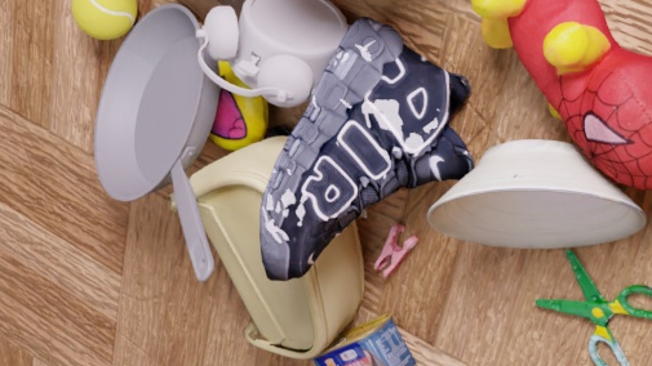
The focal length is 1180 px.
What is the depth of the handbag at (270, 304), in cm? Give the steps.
Opposite edges: (248, 146), (327, 349)
Physical size parallel to the image plane ≈ 21.3 cm
Size in the image = √((327 − 248)² + (349 − 146)²) = 218 px
Distance = focal length × physical size / size in the image = 1180 × 21.3 / 218 = 115.3 cm
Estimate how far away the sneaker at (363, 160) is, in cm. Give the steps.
Opposite edges: (411, 48), (271, 280)
Physical size parallel to the image plane ≈ 23.0 cm
Size in the image = √((411 − 271)² + (280 − 48)²) = 271 px
Distance = focal length × physical size / size in the image = 1180 × 23.0 / 271 = 100.1 cm
